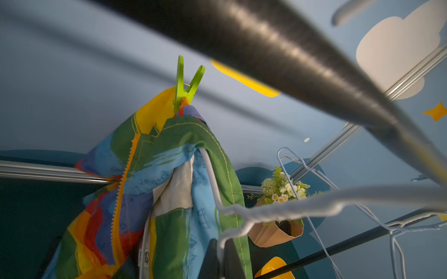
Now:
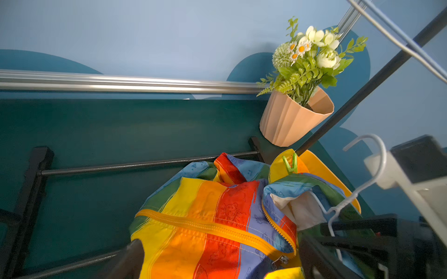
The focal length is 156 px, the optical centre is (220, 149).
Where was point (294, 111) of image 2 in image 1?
[273, 230]
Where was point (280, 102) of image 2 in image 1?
hidden
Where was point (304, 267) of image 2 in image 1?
on the gripper
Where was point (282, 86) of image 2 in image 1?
hidden
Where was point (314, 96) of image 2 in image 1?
hidden
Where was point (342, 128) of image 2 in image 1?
[310, 238]
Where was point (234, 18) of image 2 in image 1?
[238, 148]
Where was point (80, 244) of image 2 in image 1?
out of view
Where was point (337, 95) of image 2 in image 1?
hidden
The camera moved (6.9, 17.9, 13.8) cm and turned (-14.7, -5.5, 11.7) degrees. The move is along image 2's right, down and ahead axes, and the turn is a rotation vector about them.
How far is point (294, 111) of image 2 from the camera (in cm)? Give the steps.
Same point in image 1: (273, 230)
Lens distortion: small, but non-square pixels can throw off triangulation
Estimated depth ≈ 45.8 cm
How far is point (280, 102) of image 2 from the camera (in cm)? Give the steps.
Same point in image 1: hidden, so can't triangulate
Estimated depth ≈ 47.3 cm
